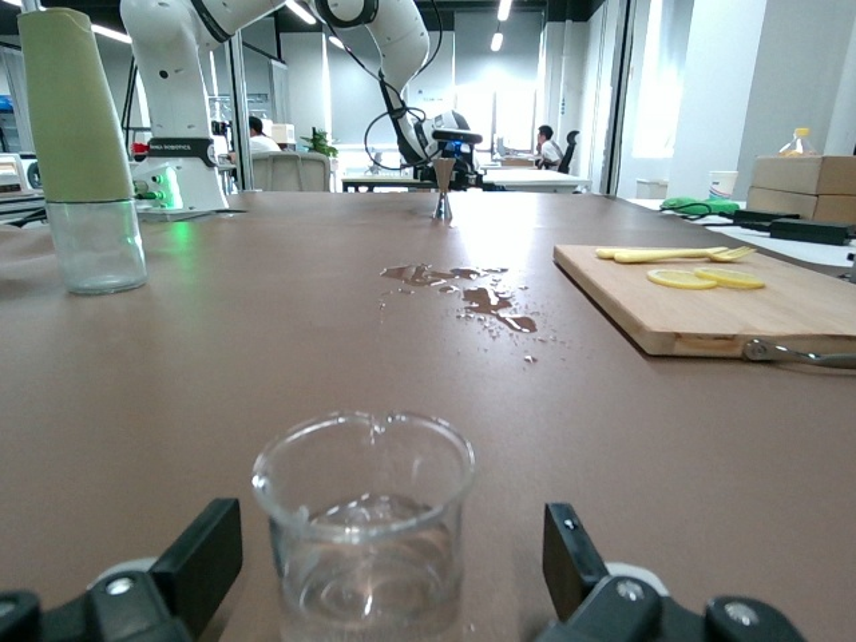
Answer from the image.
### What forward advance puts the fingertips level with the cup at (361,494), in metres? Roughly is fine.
0.04 metres

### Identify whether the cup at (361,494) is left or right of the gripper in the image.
left

